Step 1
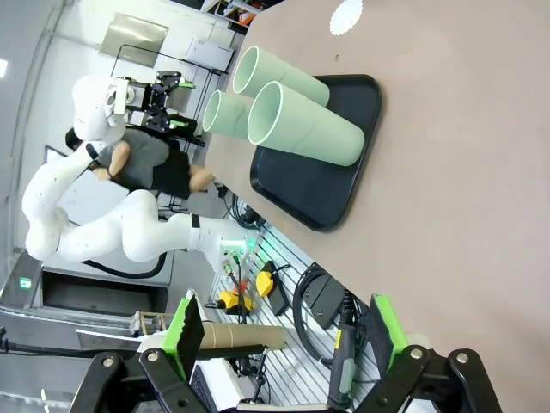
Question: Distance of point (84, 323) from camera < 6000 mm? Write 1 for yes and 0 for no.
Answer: 1

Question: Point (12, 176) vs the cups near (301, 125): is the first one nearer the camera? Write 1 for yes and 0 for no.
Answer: 0

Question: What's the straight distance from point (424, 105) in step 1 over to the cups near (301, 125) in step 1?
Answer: 166 mm

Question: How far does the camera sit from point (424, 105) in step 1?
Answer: 353 mm

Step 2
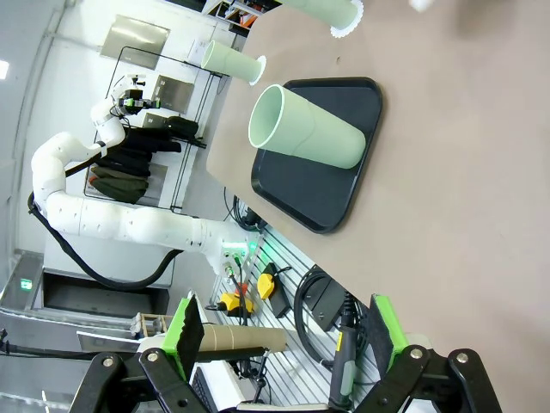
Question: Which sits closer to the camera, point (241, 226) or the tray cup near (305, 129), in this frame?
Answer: The tray cup near (305, 129)

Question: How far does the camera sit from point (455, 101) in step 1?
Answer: 312 mm

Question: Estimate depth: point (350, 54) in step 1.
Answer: 489 mm

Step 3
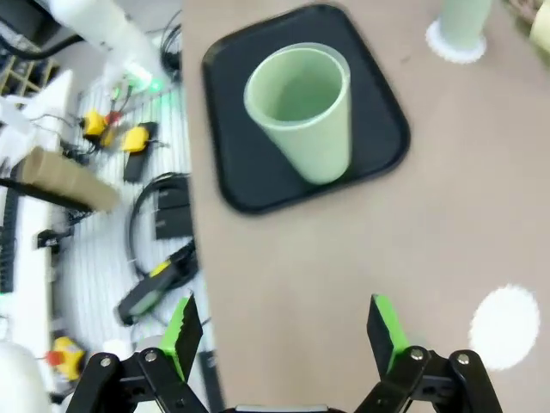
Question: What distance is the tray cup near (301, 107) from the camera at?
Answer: 266 mm

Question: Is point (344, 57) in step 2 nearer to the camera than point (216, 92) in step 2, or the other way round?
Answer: Point (344, 57) in step 2

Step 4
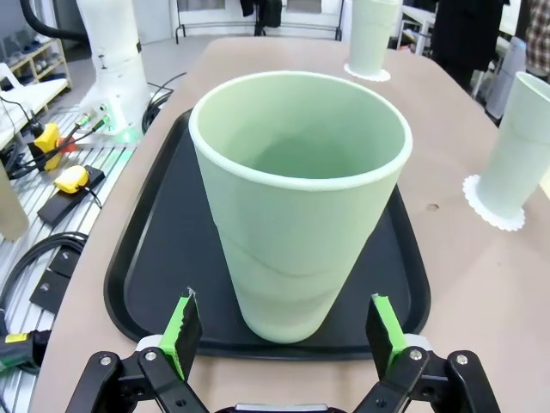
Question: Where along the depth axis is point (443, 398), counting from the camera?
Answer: 78 mm

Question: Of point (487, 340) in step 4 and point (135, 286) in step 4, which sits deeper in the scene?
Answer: Point (135, 286) in step 4

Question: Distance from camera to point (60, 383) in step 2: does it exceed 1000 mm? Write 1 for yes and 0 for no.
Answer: 1

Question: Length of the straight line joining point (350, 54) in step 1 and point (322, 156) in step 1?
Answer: 226 mm

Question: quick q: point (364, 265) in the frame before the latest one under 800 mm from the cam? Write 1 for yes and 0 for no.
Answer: 1

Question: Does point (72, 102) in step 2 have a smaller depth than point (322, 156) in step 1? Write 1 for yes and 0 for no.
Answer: 0

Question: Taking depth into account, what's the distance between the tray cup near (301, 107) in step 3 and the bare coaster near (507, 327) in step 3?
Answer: 316 mm

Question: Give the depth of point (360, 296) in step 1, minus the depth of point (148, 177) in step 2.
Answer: -2771 mm

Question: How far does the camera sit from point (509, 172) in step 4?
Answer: 255 mm

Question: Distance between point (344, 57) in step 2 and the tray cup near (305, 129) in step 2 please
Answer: 246 mm

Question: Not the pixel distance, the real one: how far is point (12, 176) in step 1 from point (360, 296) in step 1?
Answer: 3578 mm

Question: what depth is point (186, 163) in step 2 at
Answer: 3327 mm

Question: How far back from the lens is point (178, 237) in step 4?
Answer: 285 mm

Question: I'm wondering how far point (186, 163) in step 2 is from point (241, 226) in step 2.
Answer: 2607 mm

